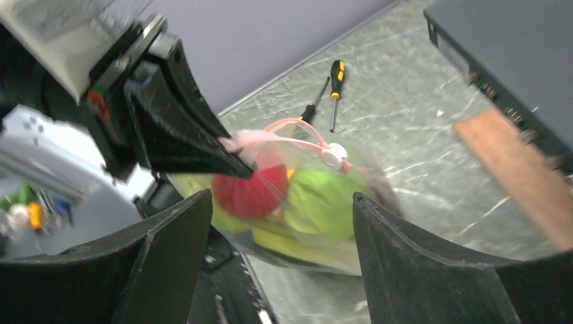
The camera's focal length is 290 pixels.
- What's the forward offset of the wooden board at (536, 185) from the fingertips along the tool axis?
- 0.159 meters
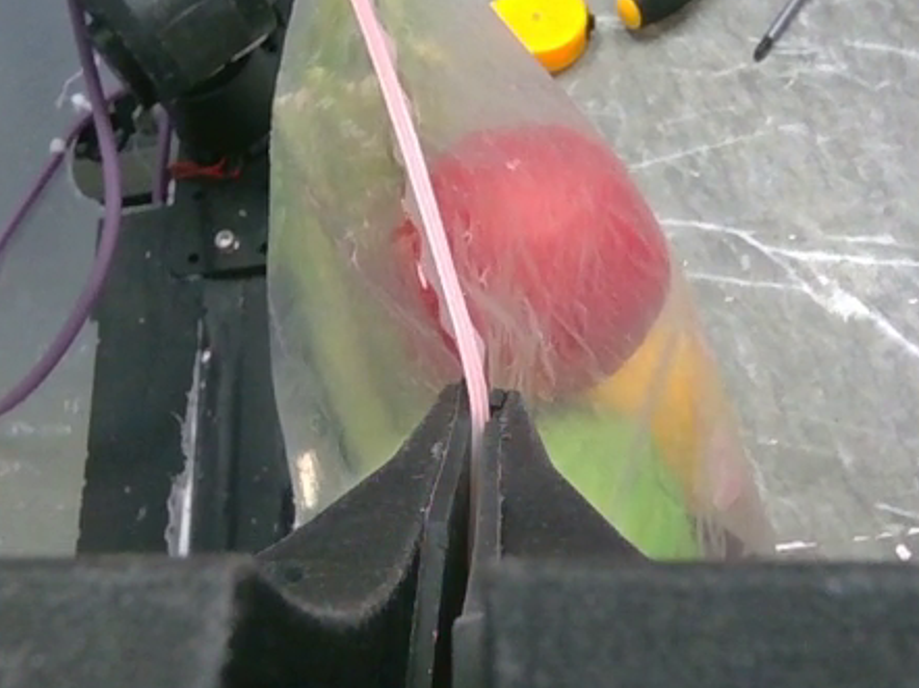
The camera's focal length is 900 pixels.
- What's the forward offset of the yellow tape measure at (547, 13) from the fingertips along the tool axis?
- 0.385 meters
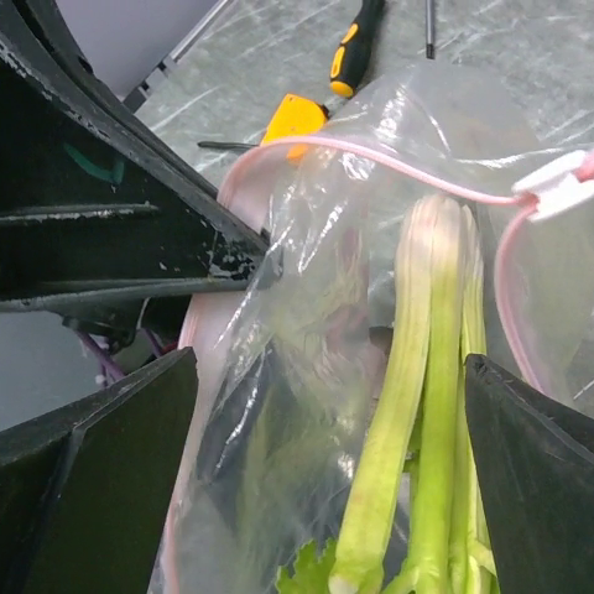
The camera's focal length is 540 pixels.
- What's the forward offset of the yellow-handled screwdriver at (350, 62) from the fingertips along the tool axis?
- 0.362 meters
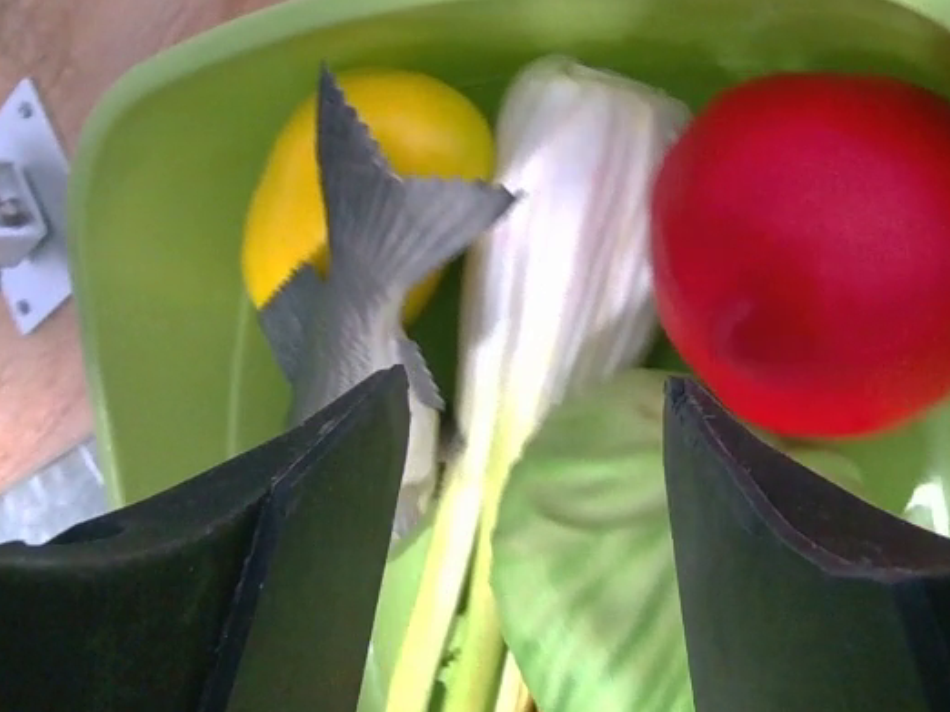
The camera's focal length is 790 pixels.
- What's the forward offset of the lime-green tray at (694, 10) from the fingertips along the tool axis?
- 0.061 meters
